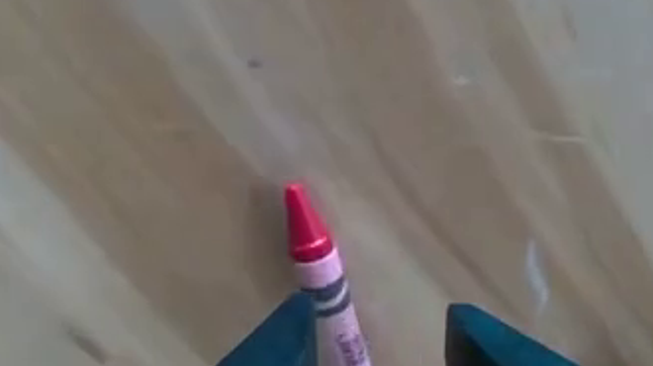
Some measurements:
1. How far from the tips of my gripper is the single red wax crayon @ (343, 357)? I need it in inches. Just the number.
0.9
